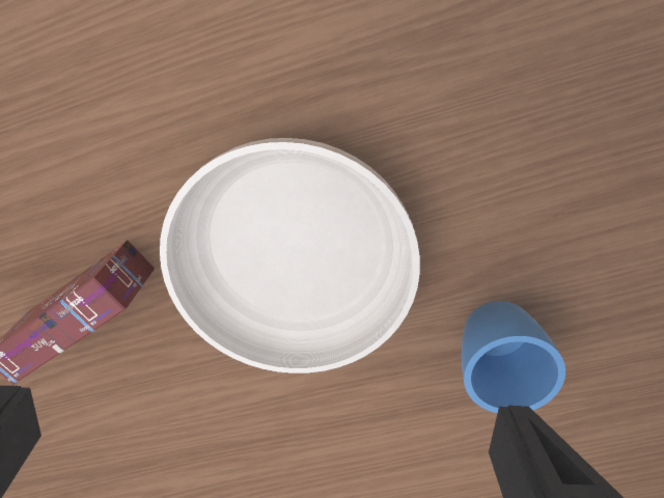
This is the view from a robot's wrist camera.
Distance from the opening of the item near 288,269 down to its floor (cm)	2.5 centimetres
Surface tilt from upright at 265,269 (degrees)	90°
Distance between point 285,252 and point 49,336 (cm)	11.7 centimetres
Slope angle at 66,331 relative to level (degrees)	0°
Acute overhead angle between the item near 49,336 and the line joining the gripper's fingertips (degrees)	39°
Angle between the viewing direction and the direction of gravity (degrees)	27°
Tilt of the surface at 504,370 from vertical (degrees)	11°
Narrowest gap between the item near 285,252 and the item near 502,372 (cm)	3.5 centimetres
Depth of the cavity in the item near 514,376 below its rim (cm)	3.5 centimetres
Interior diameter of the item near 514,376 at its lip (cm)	3.9 centimetres
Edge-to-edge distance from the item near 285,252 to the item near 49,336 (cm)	1.8 centimetres
